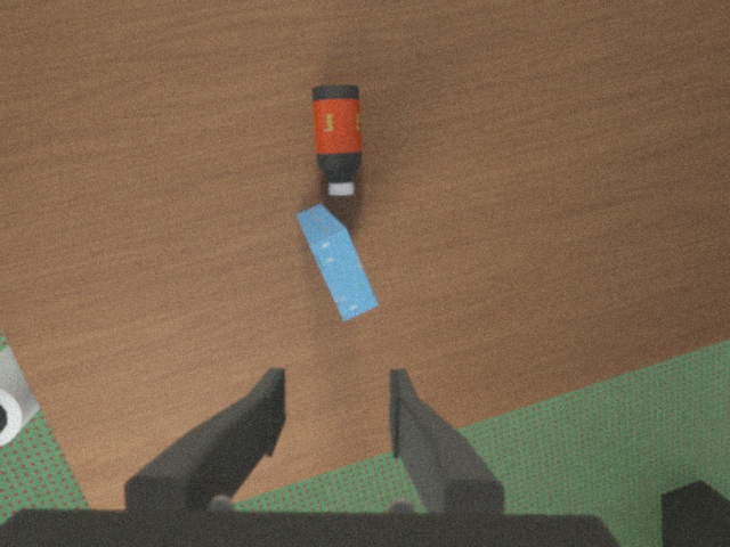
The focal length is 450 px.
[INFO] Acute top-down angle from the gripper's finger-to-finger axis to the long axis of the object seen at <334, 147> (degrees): 87
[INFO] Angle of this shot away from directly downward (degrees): 19
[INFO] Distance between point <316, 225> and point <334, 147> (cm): 11.0
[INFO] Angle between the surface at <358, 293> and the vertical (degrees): 90
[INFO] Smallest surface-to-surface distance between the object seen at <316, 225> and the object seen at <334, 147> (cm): 1.6
